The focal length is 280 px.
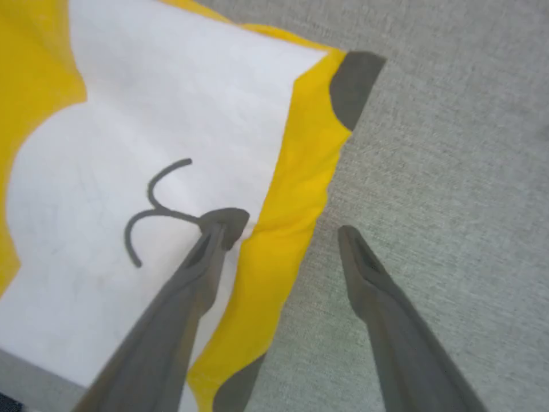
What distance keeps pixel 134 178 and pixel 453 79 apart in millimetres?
125

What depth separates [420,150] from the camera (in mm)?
108

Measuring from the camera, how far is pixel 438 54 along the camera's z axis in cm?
10.6

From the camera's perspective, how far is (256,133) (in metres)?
0.10

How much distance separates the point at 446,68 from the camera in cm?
10.6

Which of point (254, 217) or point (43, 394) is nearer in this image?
point (254, 217)

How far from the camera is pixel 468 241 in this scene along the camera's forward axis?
0.358 ft

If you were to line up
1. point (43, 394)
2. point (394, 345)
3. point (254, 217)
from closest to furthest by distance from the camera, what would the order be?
point (394, 345) < point (254, 217) < point (43, 394)

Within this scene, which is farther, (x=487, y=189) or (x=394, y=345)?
(x=487, y=189)

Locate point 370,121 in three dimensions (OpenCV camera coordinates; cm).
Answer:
(3.6, -3.2, 10.7)

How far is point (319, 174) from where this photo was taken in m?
0.10

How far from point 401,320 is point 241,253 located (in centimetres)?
5.5

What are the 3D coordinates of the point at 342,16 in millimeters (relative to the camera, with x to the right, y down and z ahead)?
(26, -72, 105)

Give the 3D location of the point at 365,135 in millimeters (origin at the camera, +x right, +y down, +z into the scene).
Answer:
(35, -27, 108)

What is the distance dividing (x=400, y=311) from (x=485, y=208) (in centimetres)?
6.8

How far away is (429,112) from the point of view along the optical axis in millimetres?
107

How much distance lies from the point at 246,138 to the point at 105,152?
0.174 ft

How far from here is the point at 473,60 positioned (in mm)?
106

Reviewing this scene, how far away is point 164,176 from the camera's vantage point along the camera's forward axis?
0.10 metres

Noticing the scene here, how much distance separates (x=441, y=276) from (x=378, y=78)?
0.08 m

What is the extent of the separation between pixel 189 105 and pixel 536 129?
13.0 centimetres

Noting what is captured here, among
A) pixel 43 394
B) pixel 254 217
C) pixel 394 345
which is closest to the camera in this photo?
pixel 394 345
